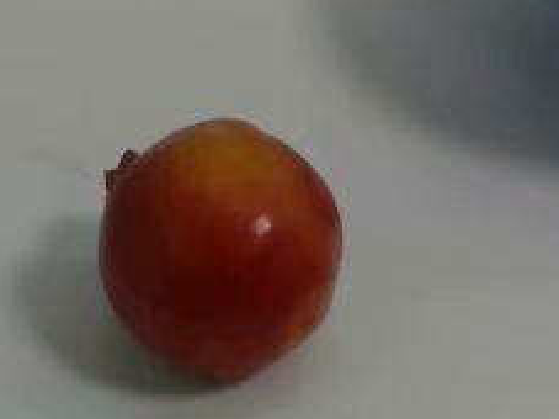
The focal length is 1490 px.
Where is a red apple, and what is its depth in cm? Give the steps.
Pixel: (222, 223)
Edge pixels: (172, 136), (270, 360)
Span in pixels = √((270 − 172)² + (360 − 136)²) = 244 px
Physical span ≈ 7.2 cm
Distance = focal length × physical span ÷ span in pixels = 1490 × 7.2 ÷ 244 = 44.0 cm
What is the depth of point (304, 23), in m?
0.588
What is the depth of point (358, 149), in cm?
53.9
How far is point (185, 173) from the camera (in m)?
0.431
